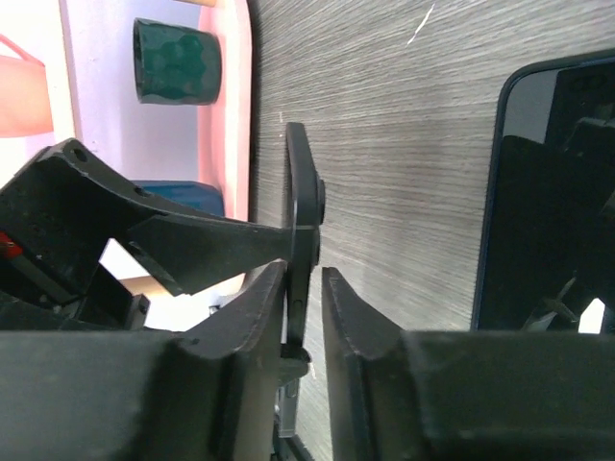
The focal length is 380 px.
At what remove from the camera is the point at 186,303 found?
69.6 centimetres

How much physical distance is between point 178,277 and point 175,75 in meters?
0.28

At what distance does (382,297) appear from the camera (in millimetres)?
254

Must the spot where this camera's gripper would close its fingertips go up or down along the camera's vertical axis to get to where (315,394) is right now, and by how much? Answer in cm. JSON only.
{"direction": "down", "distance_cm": 13.8}

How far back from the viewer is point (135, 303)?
8.08 inches

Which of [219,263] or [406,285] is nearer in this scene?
[219,263]

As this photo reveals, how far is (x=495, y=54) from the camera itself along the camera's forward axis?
6.59 inches

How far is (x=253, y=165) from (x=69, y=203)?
0.28m

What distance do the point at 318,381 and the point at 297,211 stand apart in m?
0.28

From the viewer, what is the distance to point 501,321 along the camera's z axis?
165mm

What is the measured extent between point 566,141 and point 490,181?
34 millimetres

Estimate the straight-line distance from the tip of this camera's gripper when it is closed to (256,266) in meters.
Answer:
0.07

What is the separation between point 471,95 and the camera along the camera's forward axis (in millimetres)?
181

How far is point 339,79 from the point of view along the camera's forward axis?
276 millimetres

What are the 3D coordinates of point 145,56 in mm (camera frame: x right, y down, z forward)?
(-165, -176, 377)

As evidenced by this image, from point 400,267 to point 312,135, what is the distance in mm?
142

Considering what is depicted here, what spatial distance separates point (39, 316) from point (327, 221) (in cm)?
22.2

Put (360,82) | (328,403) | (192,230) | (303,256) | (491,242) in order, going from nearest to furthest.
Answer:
(328,403)
(303,256)
(491,242)
(192,230)
(360,82)

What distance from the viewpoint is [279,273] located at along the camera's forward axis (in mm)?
132

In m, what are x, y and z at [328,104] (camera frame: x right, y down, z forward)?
(0.015, -0.098, 0.292)

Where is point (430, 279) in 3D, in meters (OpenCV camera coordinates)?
(0.069, 0.028, 0.215)

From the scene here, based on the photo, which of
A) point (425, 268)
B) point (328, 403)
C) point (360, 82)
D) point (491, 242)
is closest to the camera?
point (328, 403)

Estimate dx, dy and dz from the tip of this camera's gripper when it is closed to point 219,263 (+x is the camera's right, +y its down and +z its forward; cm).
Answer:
(-4.6, 0.0, 5.6)

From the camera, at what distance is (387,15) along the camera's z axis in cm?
22.6

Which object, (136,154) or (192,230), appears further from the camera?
(136,154)

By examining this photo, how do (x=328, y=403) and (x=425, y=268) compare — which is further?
(x=425, y=268)

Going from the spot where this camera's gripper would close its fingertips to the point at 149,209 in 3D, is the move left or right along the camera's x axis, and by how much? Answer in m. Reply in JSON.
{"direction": "left", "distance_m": 0.075}
